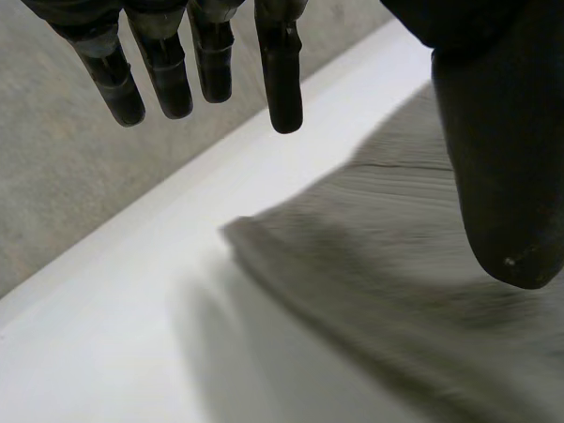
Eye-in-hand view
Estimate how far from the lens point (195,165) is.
58.0 cm.

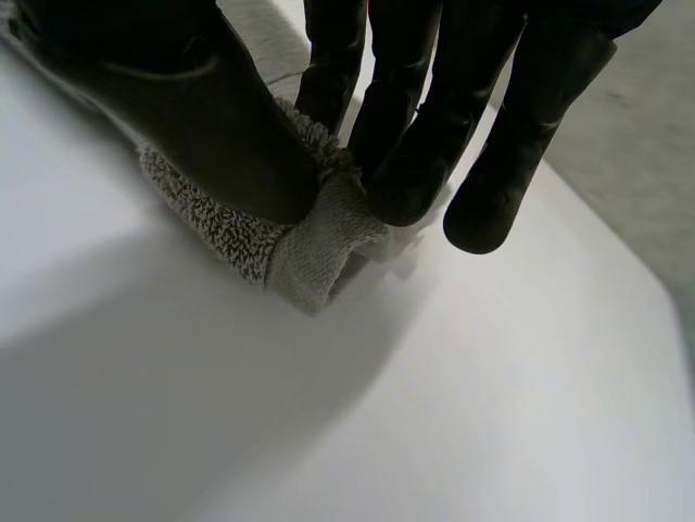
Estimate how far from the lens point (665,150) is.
51.2 cm.

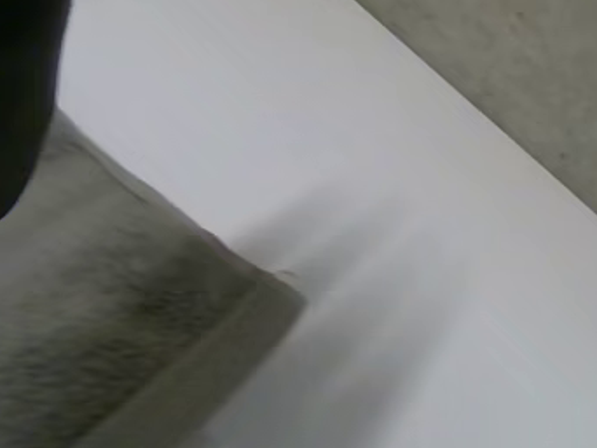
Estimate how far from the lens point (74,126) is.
31.3 cm.

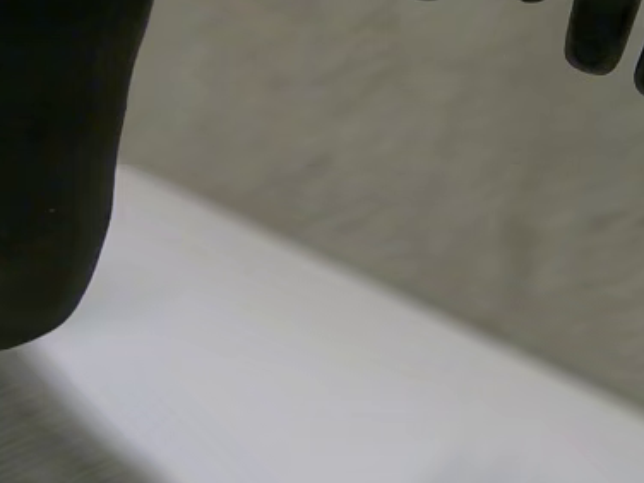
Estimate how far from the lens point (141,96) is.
88.5 cm.

